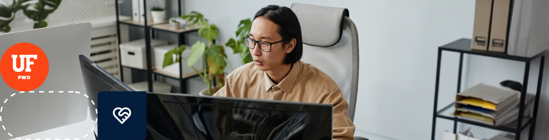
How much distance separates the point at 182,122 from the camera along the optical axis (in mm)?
754

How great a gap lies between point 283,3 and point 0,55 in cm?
172

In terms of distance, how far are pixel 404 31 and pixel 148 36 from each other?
5.61 ft

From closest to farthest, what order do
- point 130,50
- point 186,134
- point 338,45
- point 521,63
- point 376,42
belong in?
1. point 186,134
2. point 338,45
3. point 521,63
4. point 376,42
5. point 130,50

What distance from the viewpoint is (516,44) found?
1.78m

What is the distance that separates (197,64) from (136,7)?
0.60 meters

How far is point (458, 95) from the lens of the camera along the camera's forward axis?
196 centimetres

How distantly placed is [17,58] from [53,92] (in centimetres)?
13

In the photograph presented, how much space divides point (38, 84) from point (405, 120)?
1.92 metres

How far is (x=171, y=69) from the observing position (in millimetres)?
3078

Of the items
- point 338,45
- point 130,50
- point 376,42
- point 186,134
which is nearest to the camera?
point 186,134

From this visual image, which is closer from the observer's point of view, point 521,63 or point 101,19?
point 521,63

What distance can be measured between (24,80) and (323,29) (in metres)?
0.95

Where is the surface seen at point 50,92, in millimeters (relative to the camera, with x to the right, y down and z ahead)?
(-624, 62, 1226)

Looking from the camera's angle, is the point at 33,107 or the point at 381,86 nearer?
the point at 33,107

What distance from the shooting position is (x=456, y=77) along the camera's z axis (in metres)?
2.27

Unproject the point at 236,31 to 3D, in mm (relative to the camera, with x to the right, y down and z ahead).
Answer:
(-240, -244, 2766)

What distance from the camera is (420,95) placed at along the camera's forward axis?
7.86 feet

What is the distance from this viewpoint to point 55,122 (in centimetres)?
128

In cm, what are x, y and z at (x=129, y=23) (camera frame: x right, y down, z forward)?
(-103, -33, 312)

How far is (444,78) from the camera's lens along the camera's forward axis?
2.31 m

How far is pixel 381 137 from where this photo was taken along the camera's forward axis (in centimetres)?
262

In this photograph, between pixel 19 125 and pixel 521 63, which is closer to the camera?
pixel 19 125
